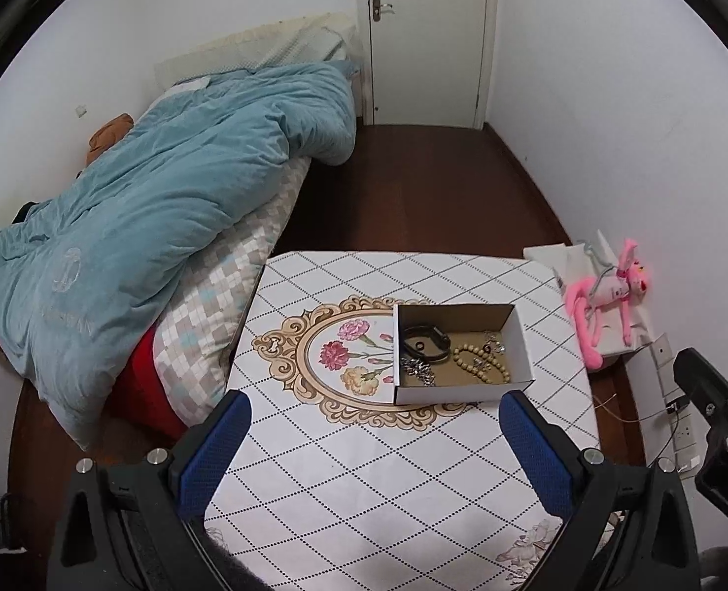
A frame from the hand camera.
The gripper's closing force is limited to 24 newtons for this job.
Find the depth of point (469, 217). Approx. 1.334 m
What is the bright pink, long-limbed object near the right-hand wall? A plush toy.
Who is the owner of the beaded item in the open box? The photo cannot tell.
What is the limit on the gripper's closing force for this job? 24 newtons.
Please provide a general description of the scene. The photo shows a bedroom with white walls, a dark floor and a closed pale door at the far end. A bed with rumpled bedding stands on the left, and a table with a patterned covering occupies the foreground. Two gripper jaws with blue pads extend into view from the bottom edge.
